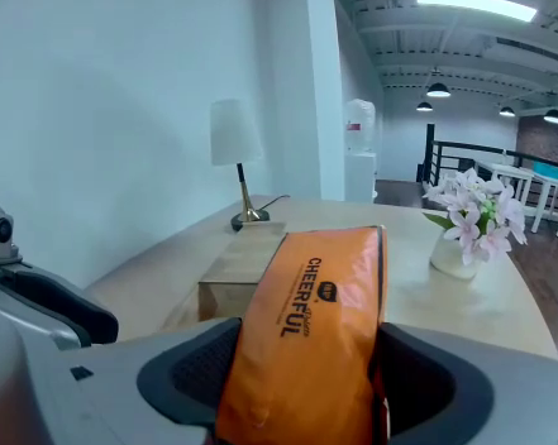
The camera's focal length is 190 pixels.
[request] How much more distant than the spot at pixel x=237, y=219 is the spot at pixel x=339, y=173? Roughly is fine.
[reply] That's about 725 millimetres.
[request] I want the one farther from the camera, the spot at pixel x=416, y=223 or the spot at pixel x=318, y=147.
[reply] The spot at pixel x=318, y=147 is further away.
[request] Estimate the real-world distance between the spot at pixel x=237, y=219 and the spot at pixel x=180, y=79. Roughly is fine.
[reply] It's about 557 millimetres.
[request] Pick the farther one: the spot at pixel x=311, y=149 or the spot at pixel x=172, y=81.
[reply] The spot at pixel x=311, y=149 is further away.
